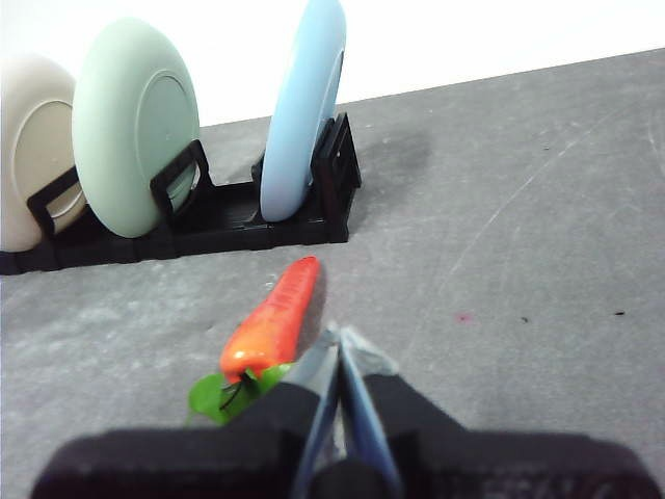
Measure the green plate @ (136, 129) to the carrot @ (272, 323), straight line. Give it in meters. Roughly is fine.

0.21

Roughly how far is the spot at (238, 58) from the spot at (601, 225) in the actual scene? Give it in meters. Roughly is fine.

0.60

closer to camera: the carrot @ (272, 323) or the green plate @ (136, 129)?

carrot

